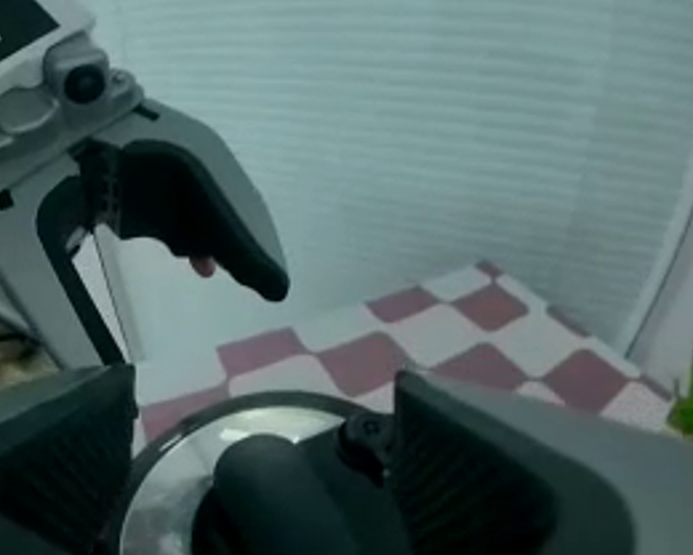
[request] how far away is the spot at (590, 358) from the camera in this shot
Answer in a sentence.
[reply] Relative to the camera, the spot at (590, 358) sits at a depth of 42.7 centimetres.
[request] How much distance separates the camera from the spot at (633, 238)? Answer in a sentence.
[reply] From the lens, the spot at (633, 238) is about 51.8 centimetres away.
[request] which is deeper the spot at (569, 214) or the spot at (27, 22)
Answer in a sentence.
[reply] Given the spot at (569, 214) and the spot at (27, 22), the farther one from the lens is the spot at (569, 214).
